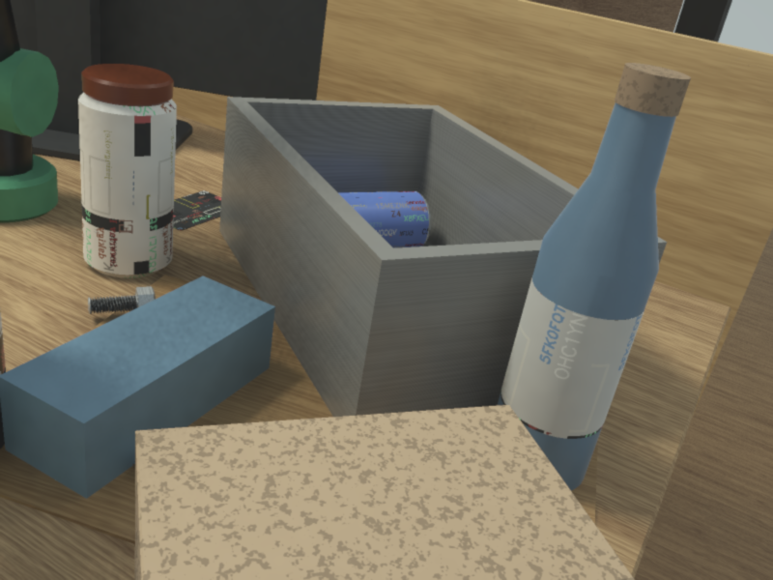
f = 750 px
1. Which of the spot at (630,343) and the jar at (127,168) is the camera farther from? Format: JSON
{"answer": "jar at (127,168)"}
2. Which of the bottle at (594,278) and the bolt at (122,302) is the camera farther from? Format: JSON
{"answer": "bolt"}
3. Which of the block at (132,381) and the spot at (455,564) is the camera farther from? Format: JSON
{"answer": "block at (132,381)"}
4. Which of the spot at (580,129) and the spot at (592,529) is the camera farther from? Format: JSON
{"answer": "spot at (580,129)"}
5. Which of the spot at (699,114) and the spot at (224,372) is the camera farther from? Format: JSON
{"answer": "spot at (699,114)"}
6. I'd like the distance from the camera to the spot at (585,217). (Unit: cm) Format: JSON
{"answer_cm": 36.5}
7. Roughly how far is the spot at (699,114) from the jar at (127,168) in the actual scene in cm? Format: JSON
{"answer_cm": 60.7}
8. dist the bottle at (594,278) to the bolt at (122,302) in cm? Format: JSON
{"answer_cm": 31.8}
